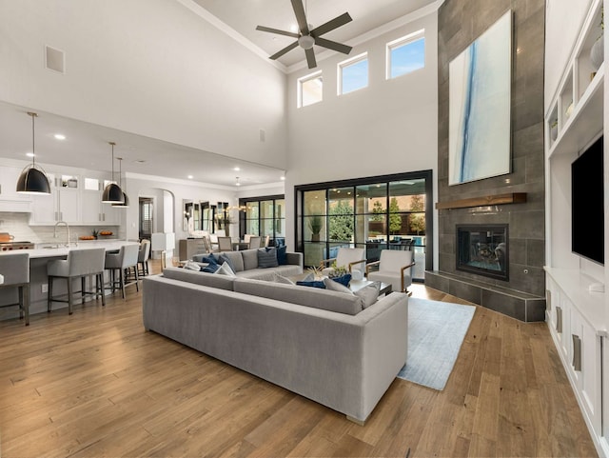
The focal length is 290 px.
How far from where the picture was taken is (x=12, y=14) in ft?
11.5

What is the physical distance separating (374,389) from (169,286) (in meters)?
2.31

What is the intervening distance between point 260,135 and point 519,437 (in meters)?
7.02

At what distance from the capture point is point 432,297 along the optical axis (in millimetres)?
5012

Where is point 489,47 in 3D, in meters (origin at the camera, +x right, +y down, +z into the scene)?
(2.91, -2.86, 4.61)

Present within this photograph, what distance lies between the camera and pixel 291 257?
6.48m

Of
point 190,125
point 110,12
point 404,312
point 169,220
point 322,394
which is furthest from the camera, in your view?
point 169,220

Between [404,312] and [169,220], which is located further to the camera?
[169,220]

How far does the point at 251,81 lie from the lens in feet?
23.0

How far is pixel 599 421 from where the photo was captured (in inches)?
64.9

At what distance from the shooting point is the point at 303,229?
836cm

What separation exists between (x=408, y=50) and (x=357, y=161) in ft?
8.36

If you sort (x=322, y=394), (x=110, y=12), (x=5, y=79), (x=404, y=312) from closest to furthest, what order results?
1. (x=322, y=394)
2. (x=404, y=312)
3. (x=5, y=79)
4. (x=110, y=12)

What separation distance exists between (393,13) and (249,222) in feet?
28.2

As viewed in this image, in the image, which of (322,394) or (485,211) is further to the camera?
(485,211)

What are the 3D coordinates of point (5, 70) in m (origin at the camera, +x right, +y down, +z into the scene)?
(-3.55, -1.87, 3.47)

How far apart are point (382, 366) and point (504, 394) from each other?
3.31ft

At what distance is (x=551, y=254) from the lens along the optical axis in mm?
3756

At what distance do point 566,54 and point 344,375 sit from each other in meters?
3.43

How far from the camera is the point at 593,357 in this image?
1780mm

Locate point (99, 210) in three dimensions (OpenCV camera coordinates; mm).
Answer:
(-5845, -515, 8336)

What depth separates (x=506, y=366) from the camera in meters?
2.65

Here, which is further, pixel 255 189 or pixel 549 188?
pixel 255 189
